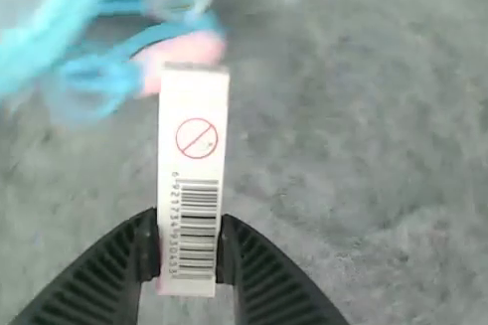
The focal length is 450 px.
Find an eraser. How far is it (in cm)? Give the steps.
Location: (191, 167)
Opposite edges: (183, 295), (195, 66)
Size in the image = √((195 - 183)² + (295 - 66)²) = 229 px
Real size ≈ 6.5 cm
Depth = focal length × real size / size in the image = 450 × 6.5 / 229 = 12.8 cm
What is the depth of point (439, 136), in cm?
21.3
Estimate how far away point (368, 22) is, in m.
0.201
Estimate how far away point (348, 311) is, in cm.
23.1
